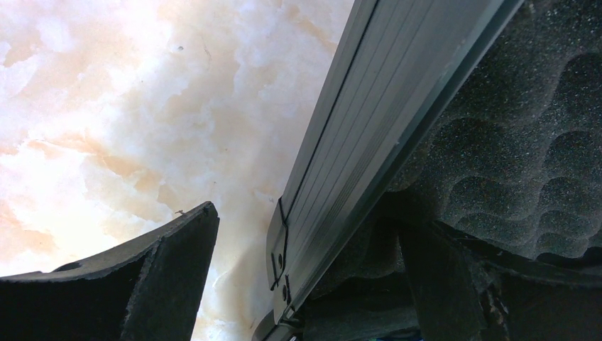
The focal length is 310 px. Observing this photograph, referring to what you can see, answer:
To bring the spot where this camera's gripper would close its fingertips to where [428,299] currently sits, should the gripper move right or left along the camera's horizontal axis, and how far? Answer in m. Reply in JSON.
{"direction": "right", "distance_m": 0.044}

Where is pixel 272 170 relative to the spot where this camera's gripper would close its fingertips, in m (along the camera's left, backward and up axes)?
(0.021, -0.043, 0.019)

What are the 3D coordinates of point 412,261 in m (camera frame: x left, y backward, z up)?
(-0.044, -0.126, -0.038)

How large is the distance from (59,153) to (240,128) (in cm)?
9.3

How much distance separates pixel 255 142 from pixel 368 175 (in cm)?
12.0

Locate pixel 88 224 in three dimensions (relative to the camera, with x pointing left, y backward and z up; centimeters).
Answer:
(11.3, -15.8, -2.8)

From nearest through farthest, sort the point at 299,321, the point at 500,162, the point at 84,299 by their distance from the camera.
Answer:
the point at 84,299
the point at 500,162
the point at 299,321

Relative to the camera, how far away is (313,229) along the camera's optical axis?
117 millimetres

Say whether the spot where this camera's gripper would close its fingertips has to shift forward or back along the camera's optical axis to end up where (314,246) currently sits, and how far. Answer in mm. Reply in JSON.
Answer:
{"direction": "back", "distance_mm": 36}

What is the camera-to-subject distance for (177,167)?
17.4 centimetres

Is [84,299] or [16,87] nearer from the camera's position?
[84,299]

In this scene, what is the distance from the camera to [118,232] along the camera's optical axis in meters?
0.163

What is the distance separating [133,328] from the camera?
0.254 ft

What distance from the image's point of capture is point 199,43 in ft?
0.589

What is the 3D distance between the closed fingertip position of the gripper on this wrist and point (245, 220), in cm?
5.3

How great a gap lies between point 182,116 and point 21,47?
0.080 meters

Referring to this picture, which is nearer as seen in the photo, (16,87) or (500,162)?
(500,162)

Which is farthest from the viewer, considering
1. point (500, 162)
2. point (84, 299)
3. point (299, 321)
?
point (299, 321)

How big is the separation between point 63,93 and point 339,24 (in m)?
0.170

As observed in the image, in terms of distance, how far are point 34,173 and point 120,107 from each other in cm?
5.2

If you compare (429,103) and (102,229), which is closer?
(429,103)

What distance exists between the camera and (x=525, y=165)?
11.6cm

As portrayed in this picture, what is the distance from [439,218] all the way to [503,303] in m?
0.063

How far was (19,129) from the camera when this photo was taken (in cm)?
15.0

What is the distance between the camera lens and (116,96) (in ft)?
0.539

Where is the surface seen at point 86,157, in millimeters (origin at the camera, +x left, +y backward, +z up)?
(115, -159, 7)

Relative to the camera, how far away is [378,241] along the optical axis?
0.136m
